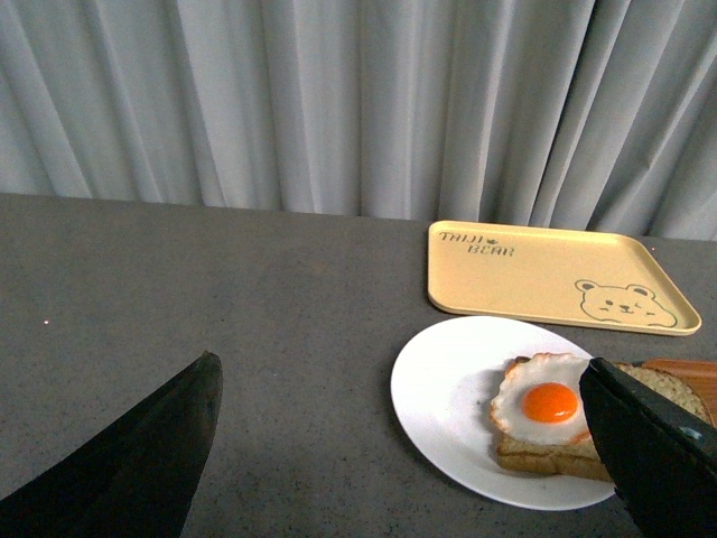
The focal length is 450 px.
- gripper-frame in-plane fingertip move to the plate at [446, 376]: Right 0.075 m / down 0.223 m
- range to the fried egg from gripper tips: 0.296 m
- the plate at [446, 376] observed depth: 0.421 m
